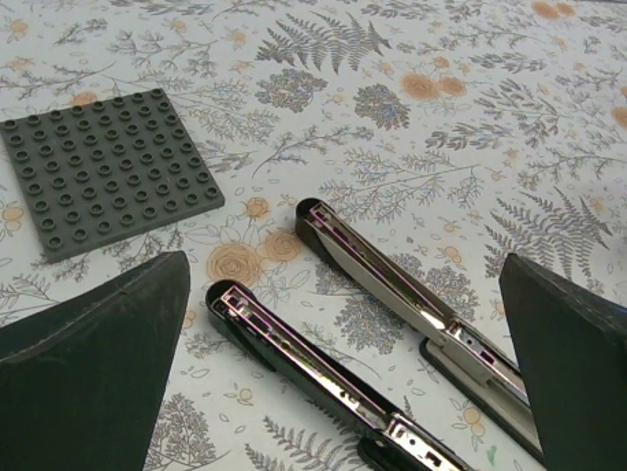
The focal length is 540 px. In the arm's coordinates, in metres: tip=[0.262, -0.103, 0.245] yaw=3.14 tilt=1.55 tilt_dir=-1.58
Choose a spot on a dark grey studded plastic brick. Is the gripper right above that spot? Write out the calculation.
Dark grey studded plastic brick: pixel (110, 170)
Going straight down, the gripper lands at: (246, 459)
Gap right in the picture: about -0.126 m
Gap up in the picture: about 0.187 m
Picture right, in the arm's axes = (cos(yaw), sin(yaw)) = (cos(3.14), sin(3.14)) = (-1.000, 0.002)
Picture up, in the arm's axes = (-sin(yaw), cos(yaw)) = (-0.002, -1.000)
Move = gap right * picture right + gap up * picture up = -0.126 * (-1.000, 0.002) + 0.187 * (-0.002, -1.000) = (0.126, -0.187) m
Goal = tip + move = (0.262, -0.103) + (0.126, -0.187) = (0.388, -0.290) m
Distance to move = sqrt(0.126^2 + (-0.187)^2) = 0.225 m
Lined up (within 0.02 m)? 0.225 >= 0.02, so no
